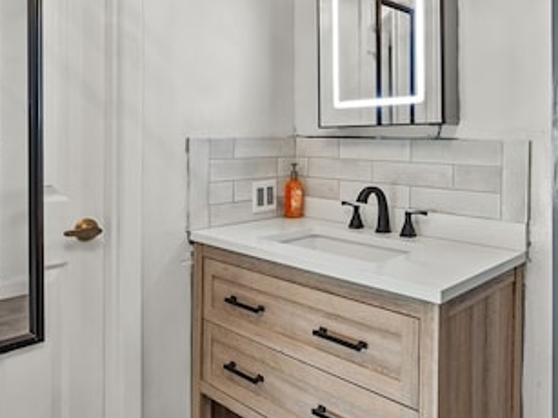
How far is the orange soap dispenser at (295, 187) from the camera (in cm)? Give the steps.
Edges: (294, 163), (292, 218)
Actual size ≈ 23.5 cm
Size in pixels = √((294 − 292)² + (218 − 163)²) = 55 px
Focal length ≈ 510 px
Depth = focal length × actual size / size in pixels = 510 × 23.5 / 55 = 217.9 cm
